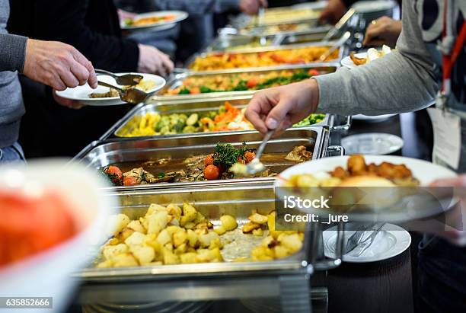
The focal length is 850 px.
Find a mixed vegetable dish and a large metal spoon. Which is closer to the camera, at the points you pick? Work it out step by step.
Mixed vegetable dish: at (196, 122), depth ≈ 214.4 cm
Large metal spoon: at (128, 94), depth ≈ 190.8 cm
Depths: 190.8 < 214.4
Closer to the camera: large metal spoon
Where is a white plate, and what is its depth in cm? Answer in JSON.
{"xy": [388, 215], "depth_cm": 132.5}
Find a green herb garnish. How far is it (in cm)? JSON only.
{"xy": [228, 154], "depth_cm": 176.1}
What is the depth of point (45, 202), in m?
1.145
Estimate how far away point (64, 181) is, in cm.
118.6
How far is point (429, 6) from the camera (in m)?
1.344
